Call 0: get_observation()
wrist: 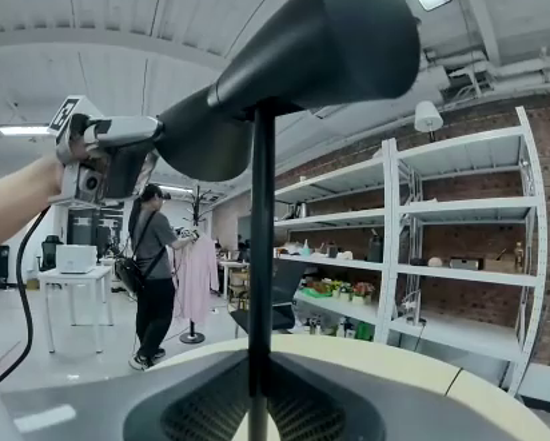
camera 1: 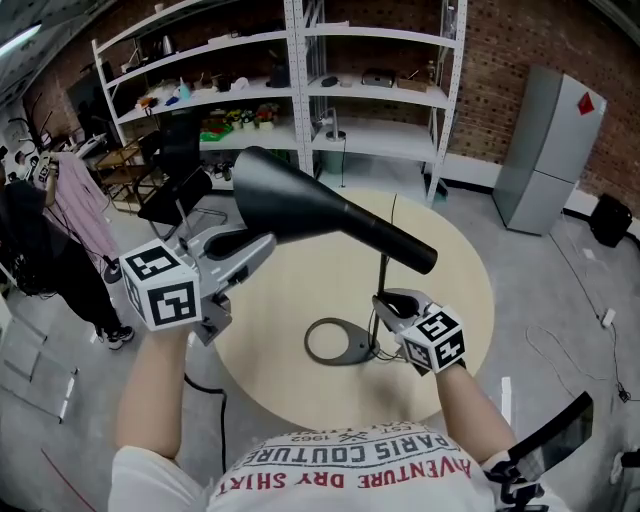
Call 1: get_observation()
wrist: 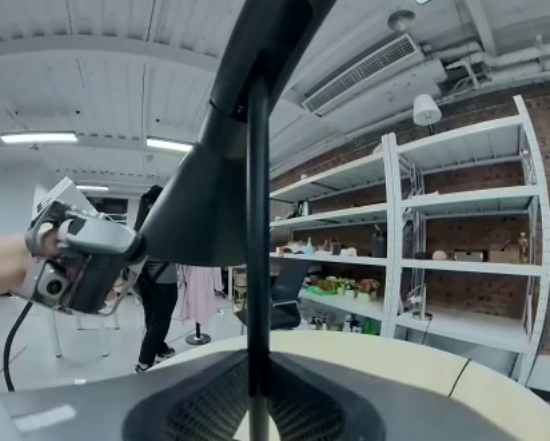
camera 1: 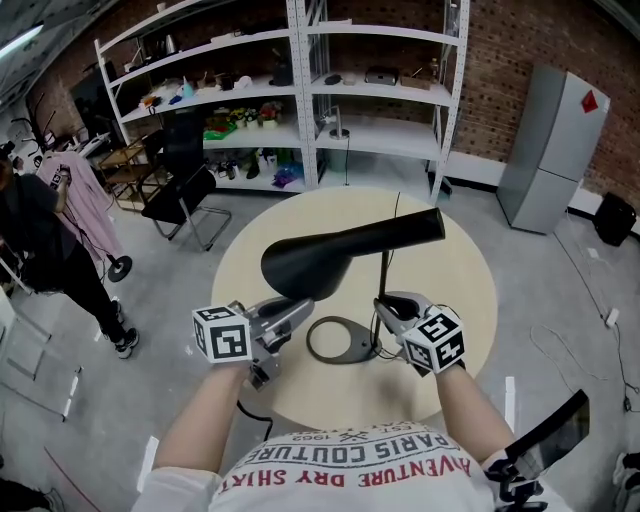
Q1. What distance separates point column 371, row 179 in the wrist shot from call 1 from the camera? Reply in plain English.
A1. The estimated depth of point column 371, row 179 in the wrist shot from call 1 from the camera is 2.15 m.

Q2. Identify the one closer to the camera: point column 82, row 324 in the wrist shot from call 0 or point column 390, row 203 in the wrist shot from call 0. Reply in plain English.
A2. Checking point column 82, row 324 in the wrist shot from call 0 against point column 390, row 203 in the wrist shot from call 0, the one with less depth is point column 390, row 203 in the wrist shot from call 0.

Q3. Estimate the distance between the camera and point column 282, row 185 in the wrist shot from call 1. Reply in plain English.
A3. Point column 282, row 185 in the wrist shot from call 1 appears at a camera distance of 3.88 m.

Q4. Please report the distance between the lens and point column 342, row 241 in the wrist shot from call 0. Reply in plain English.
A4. From the lens, point column 342, row 241 in the wrist shot from call 0 is about 2.54 m away.

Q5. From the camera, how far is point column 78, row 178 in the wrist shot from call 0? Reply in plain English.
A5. As far as I can tell, point column 78, row 178 in the wrist shot from call 0 is 0.19 m from the camera.

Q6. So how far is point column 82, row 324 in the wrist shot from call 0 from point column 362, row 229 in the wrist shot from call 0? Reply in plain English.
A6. Measured in 3D, the distance from point column 82, row 324 in the wrist shot from call 0 to point column 362, row 229 in the wrist shot from call 0 is 3.84 m.

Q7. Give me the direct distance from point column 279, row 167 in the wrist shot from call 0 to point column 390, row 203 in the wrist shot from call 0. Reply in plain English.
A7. The actual distance between point column 279, row 167 in the wrist shot from call 0 and point column 390, row 203 in the wrist shot from call 0 is close to 2.71 m.

